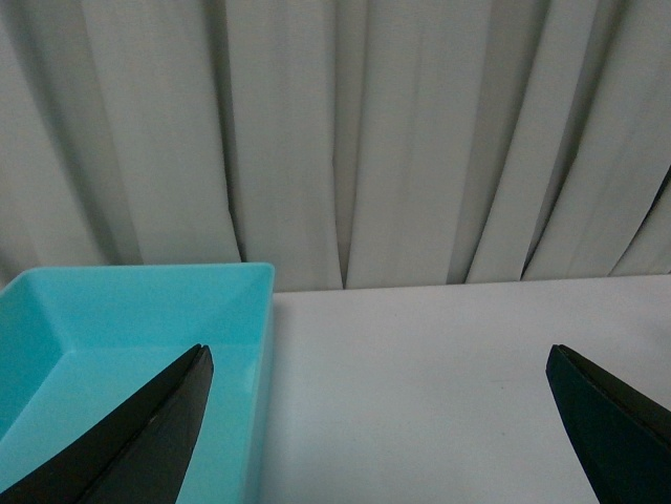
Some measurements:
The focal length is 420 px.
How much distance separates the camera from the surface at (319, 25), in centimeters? 36.2
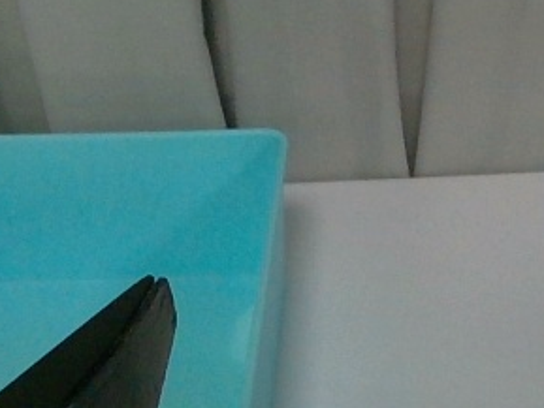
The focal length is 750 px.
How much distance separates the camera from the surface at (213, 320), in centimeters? 45.2
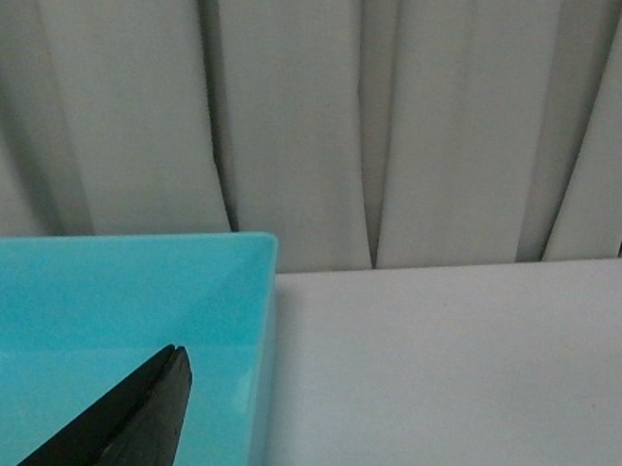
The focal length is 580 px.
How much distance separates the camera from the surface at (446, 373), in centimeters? 43.5
